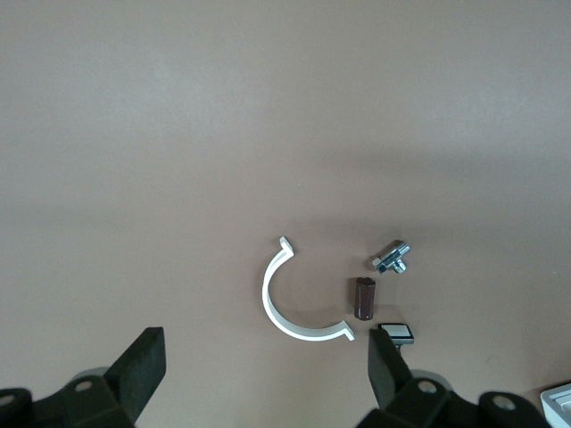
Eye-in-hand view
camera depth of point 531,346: 58.0 centimetres
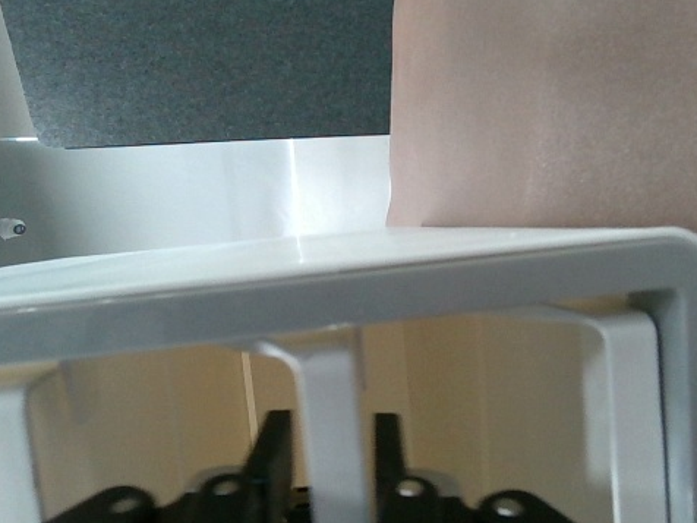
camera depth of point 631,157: 16.6 centimetres
